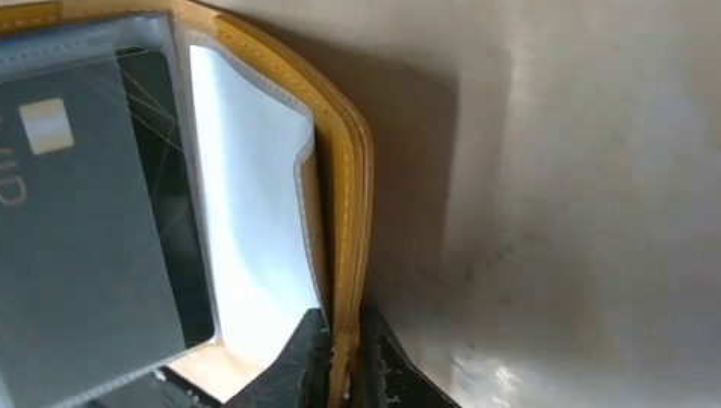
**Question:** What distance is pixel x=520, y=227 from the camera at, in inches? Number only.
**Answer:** 4.4

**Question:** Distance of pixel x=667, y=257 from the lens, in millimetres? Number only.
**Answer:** 95

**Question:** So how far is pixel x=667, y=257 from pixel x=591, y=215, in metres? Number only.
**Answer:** 0.012

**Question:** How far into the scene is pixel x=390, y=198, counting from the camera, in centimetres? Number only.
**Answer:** 12.8

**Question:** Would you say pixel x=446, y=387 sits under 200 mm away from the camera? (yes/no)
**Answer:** Yes

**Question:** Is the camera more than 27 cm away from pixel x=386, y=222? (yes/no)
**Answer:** No

